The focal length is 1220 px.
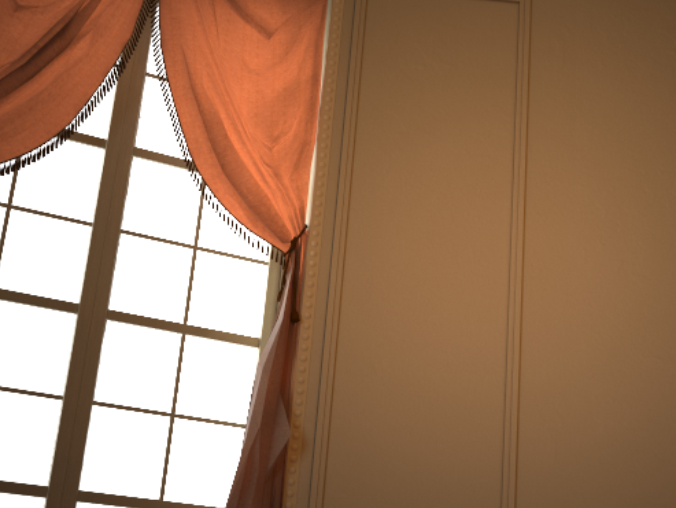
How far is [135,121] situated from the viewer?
455cm

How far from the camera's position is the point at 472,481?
4.17 meters

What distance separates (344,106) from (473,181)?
1.85ft

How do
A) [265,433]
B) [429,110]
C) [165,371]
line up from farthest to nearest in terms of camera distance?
[429,110] > [165,371] > [265,433]

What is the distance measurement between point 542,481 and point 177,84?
1.92m

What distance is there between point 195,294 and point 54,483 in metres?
0.82

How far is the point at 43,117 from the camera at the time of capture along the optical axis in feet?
13.8

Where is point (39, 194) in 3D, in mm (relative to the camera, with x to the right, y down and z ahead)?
(-1022, -206, 4342)

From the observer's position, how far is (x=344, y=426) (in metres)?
4.20

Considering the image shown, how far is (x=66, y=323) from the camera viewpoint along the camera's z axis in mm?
4249

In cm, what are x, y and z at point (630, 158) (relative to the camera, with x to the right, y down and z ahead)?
(111, -37, 456)

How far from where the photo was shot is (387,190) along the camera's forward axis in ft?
14.8

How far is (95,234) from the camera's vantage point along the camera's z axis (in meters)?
4.36

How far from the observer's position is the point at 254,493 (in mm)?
3979

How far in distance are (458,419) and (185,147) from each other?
137cm

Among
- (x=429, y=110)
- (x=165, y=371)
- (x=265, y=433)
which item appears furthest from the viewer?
(x=429, y=110)

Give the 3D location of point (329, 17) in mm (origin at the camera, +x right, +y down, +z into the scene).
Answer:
(-30, -917, 4748)

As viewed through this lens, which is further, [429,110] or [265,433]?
[429,110]

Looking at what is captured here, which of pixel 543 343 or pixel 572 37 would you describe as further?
pixel 572 37

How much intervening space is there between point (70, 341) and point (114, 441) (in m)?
0.37

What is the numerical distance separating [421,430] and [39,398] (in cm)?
128

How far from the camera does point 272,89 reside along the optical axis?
15.0ft
